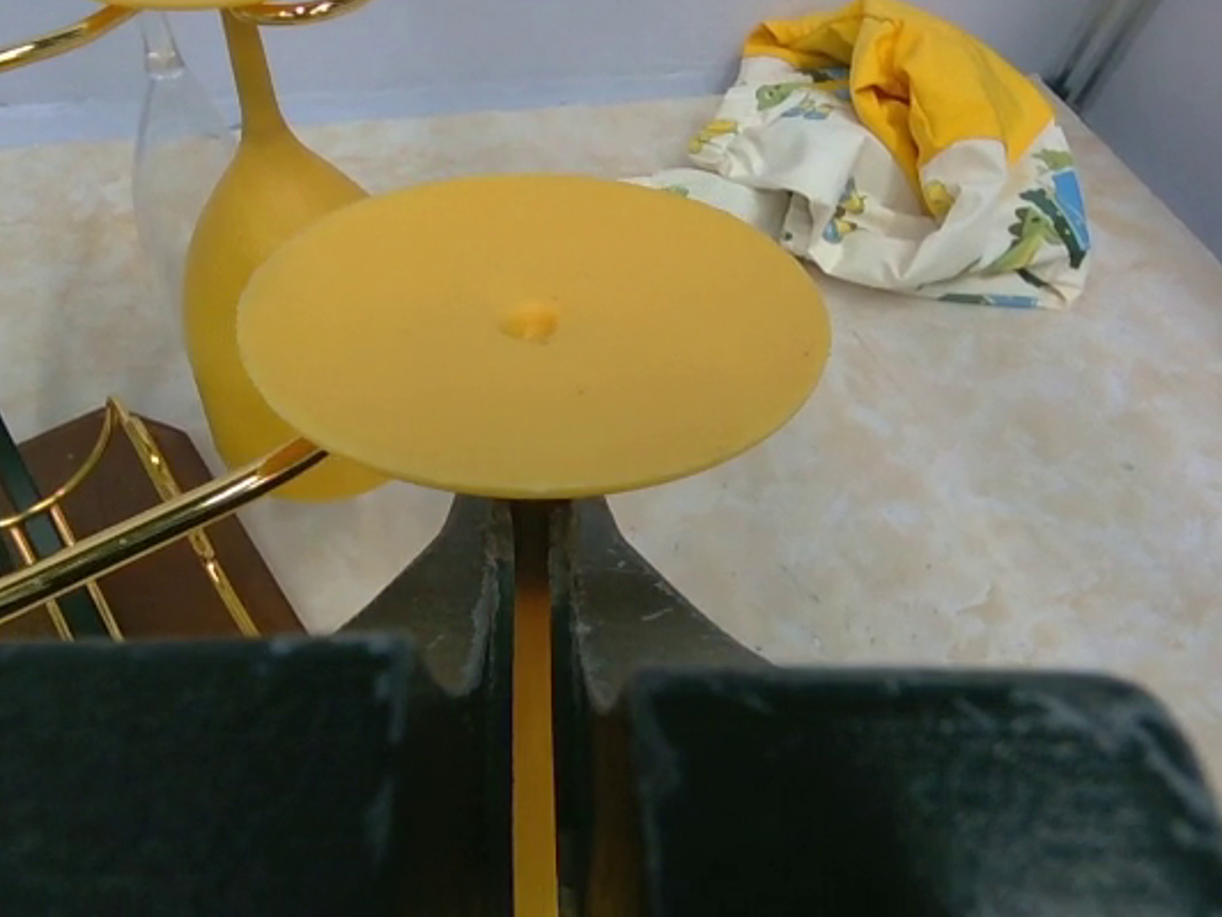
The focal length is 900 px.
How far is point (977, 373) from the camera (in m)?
0.496
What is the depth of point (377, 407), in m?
0.098
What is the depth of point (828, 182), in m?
0.496
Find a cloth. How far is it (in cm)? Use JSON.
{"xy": [874, 136], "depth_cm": 51.5}
